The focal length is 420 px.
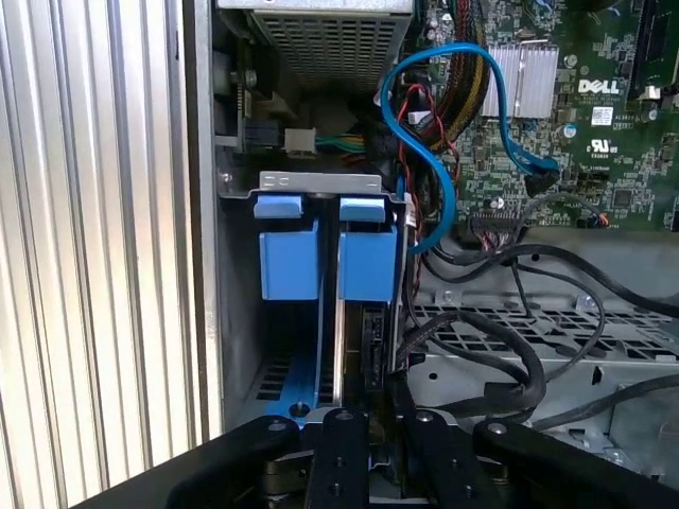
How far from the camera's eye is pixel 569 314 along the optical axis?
29.8 cm

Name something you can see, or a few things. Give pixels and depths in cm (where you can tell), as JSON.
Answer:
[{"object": "disk", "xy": [366, 266], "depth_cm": 15.7}, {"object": "black wire", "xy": [527, 355]}]

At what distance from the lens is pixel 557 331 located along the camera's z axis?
10.39 inches

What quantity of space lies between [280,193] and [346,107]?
0.14 metres

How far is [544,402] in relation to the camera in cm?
22.5

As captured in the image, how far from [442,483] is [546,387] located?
18.2 centimetres

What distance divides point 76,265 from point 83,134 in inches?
3.88

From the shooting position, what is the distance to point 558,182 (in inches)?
11.14

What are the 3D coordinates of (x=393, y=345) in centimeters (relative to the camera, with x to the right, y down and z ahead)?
(2.2, 3.4, 17.0)

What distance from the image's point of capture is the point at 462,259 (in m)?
0.29

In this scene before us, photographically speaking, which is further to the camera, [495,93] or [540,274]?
[540,274]

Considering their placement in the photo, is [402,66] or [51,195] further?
[51,195]

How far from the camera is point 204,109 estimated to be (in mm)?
135

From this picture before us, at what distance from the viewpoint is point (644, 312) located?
301 mm

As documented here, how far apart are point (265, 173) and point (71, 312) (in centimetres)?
26.4

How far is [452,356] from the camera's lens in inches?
8.92

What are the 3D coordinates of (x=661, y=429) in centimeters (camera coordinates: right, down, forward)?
(15.1, 7.9, 19.4)
